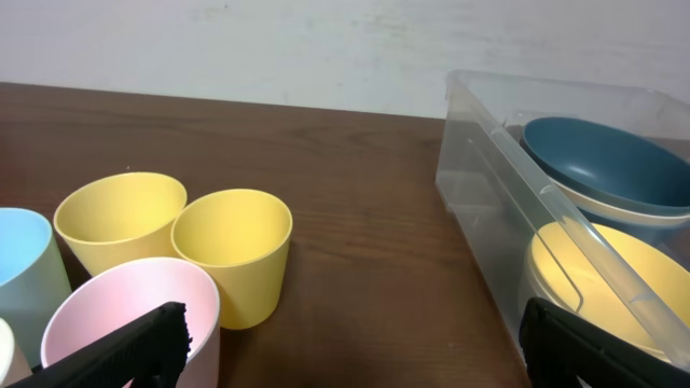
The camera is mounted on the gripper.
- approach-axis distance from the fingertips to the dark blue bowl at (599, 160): 31.3 cm
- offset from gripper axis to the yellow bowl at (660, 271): right 24.2 cm, then down 9.8 cm
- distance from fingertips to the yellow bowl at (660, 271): 29.8 cm
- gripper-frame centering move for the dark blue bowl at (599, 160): right 29.5 cm, then down 7.0 cm
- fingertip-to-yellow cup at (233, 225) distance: 19.9 cm
